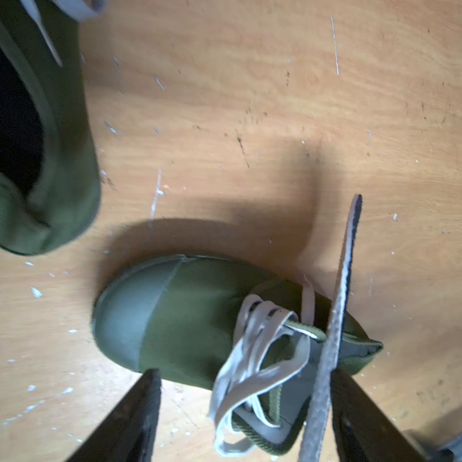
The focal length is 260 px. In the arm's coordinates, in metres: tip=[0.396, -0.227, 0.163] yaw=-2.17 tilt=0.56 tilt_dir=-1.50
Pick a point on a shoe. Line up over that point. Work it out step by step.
Shoe: at (183, 307)
Where the gripper would land: (174, 289)
Error right in the image ≈ 0.005 m
Error up in the image ≈ -0.013 m
Image right, in the arm's axes = (cos(yaw), sin(yaw)) = (cos(-2.17), sin(-2.17)) = (-0.564, -0.826)
Image up, in the arm's axes = (-sin(yaw), cos(yaw)) = (0.826, -0.564)
Move = error right × image right + error up × image up = 0.005 × (-0.564, -0.826) + (-0.013) × (0.826, -0.564) = (-0.014, 0.003) m
New position = tip + move = (0.396, -0.227) + (-0.014, 0.003) = (0.382, -0.224) m
Length of the move = √((-0.014)² + 0.003²) = 0.014 m
Lined up already (within 0.02 m)? 0.014 < 0.02, so yes
